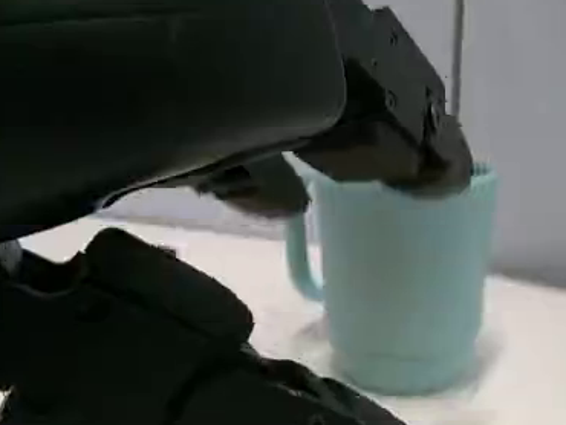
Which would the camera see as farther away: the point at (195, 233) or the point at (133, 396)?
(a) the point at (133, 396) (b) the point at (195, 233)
(b) the point at (195, 233)
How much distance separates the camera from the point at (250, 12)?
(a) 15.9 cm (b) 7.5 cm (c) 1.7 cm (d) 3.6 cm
(b) 7.5 cm
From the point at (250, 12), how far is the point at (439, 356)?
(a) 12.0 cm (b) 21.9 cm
(b) 21.9 cm
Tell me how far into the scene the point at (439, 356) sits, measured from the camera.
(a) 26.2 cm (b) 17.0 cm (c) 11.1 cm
(a) 26.2 cm
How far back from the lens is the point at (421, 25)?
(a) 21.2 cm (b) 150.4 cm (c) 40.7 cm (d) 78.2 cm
(c) 40.7 cm
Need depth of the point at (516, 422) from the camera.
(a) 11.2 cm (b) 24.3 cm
(b) 24.3 cm
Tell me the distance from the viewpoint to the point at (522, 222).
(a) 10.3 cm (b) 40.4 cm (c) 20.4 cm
(b) 40.4 cm
